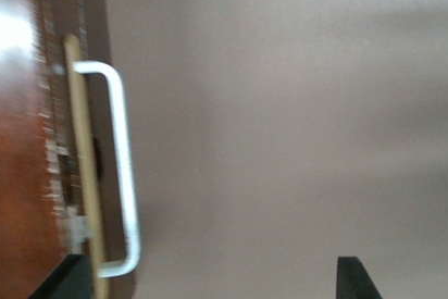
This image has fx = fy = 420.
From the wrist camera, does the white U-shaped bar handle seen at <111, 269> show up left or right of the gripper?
To reach the white U-shaped bar handle seen at <111, 269>, the hand has to go left.
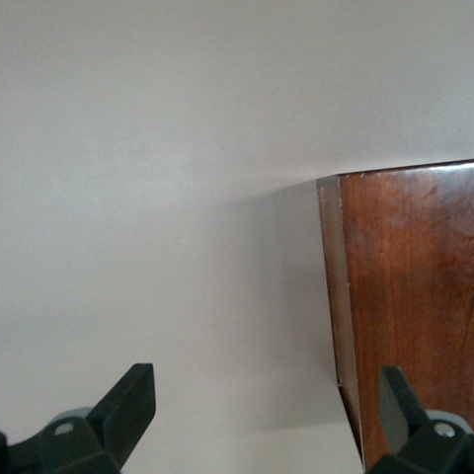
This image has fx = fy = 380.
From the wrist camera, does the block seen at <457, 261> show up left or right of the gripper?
To reach the block seen at <457, 261>, the hand has to go right.
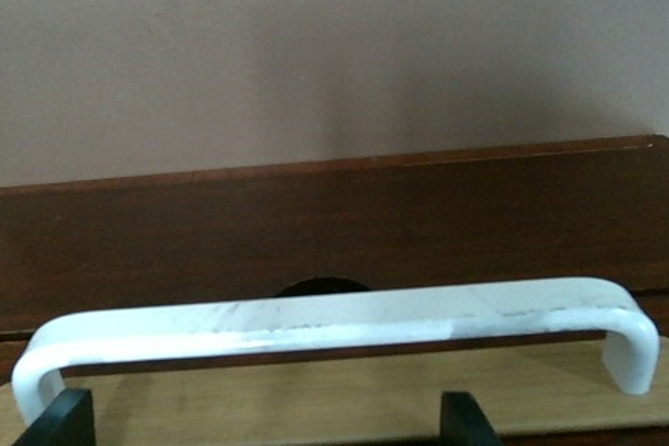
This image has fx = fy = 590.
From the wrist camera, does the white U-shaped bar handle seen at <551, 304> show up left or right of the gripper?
To reach the white U-shaped bar handle seen at <551, 304>, the hand has to go right.
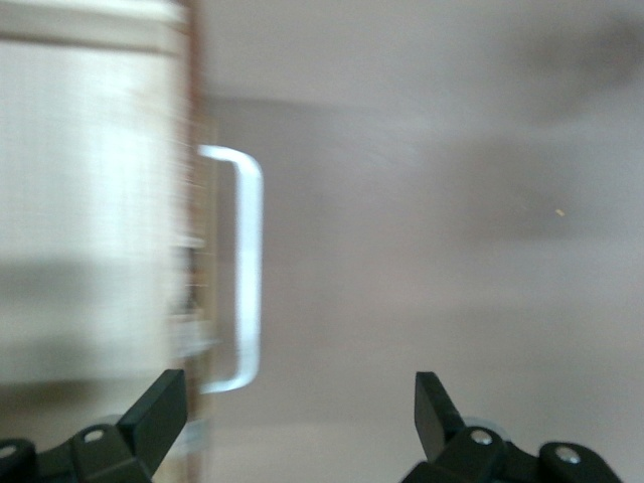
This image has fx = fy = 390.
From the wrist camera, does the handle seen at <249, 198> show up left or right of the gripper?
To reach the handle seen at <249, 198>, the hand has to go left.
